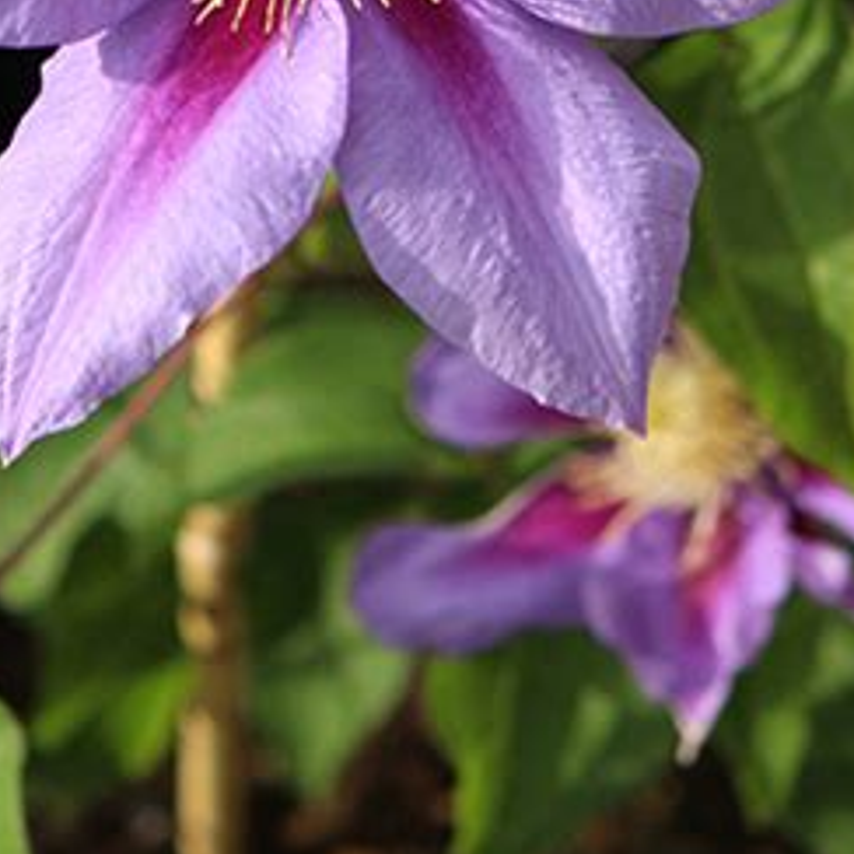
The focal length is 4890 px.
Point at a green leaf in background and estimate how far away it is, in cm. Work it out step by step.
Pixel: (782, 208)
Opposite edges: (778, 12), (792, 449)
Size in the image = √((792 − 778)² + (449 − 12)²) = 437 px
Actual size ≈ 4.9 cm
Distance from the camera = focal length × actual size ÷ size in the image = 4890 × 4.9 ÷ 437 = 54.8 cm
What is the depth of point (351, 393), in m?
0.64
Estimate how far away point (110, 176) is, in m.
0.49
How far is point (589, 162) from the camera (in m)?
0.49
